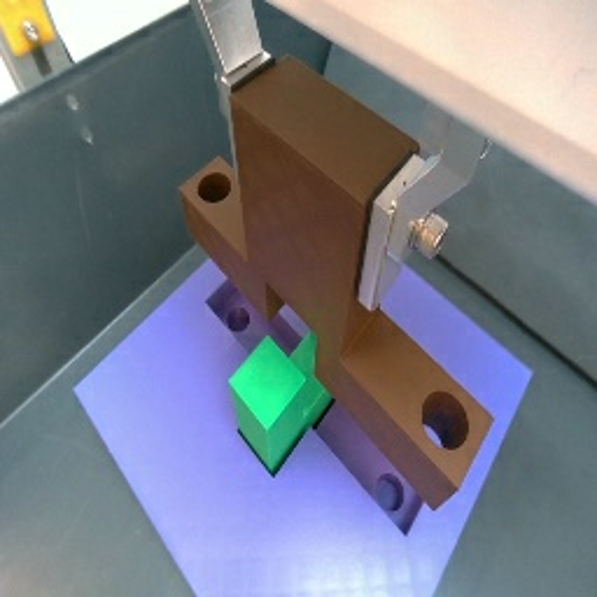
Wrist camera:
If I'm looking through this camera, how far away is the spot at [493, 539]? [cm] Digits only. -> 26.0
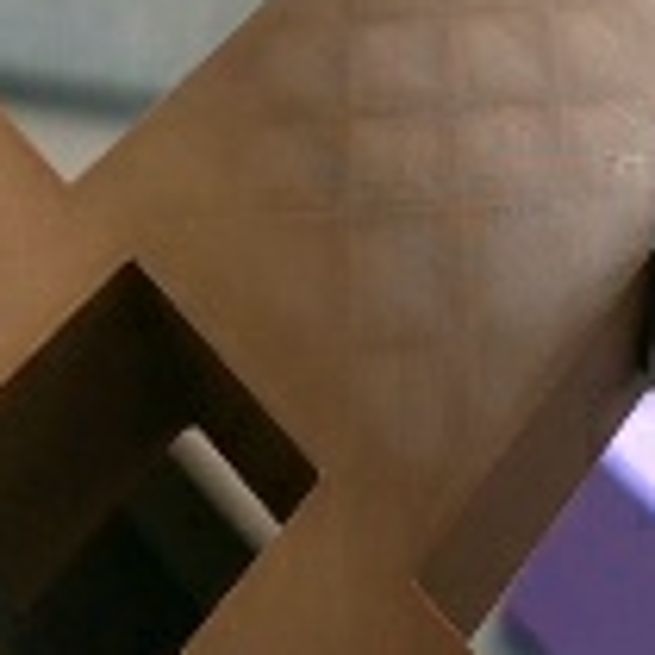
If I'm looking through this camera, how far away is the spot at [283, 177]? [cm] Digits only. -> 12.6
